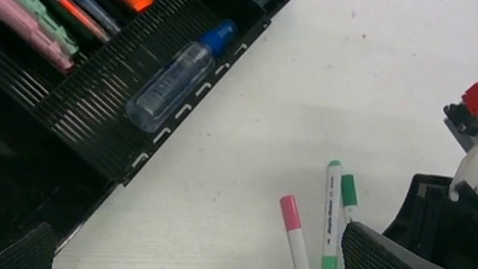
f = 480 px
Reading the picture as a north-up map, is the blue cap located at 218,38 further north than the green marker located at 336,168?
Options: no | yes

yes

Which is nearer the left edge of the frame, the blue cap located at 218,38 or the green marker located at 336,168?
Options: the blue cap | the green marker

the blue cap

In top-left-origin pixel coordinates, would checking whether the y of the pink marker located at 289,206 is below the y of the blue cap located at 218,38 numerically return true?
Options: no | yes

no

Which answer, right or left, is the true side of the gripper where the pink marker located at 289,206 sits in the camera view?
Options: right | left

right

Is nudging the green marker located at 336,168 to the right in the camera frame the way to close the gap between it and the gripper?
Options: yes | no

no

